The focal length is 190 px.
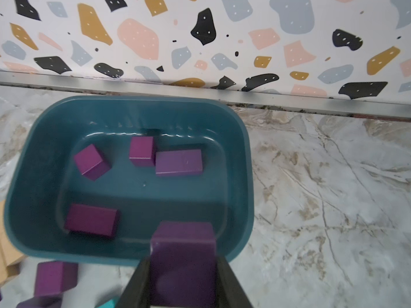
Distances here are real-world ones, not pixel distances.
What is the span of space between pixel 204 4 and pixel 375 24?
0.632 ft

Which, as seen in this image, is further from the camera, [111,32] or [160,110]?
[111,32]

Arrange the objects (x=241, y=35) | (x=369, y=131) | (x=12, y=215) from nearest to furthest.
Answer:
(x=12, y=215), (x=241, y=35), (x=369, y=131)

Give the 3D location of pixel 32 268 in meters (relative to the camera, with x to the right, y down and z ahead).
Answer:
(-0.207, 0.127, 0.209)

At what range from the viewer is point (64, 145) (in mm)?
239

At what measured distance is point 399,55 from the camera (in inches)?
10.85

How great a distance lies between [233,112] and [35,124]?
22.3 centimetres

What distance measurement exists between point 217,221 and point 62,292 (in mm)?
181

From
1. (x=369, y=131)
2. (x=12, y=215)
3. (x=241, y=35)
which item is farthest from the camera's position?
(x=369, y=131)

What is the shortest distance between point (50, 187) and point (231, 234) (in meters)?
0.222

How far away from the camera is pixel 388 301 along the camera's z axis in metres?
0.231

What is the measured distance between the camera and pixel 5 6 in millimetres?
227

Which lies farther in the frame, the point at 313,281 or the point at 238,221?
the point at 313,281

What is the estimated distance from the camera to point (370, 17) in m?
0.237

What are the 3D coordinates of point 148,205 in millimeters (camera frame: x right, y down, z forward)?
(-73, 61, 241)

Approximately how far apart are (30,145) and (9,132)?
5.05 inches

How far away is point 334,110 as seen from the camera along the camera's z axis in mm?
333

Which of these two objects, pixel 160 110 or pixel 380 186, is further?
pixel 380 186

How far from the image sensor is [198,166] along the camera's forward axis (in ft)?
0.818

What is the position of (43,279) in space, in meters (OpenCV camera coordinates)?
(-0.169, 0.122, 0.183)

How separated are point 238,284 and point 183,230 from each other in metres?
0.039

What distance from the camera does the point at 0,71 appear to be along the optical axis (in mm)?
320

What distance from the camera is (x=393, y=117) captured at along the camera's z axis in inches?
13.21
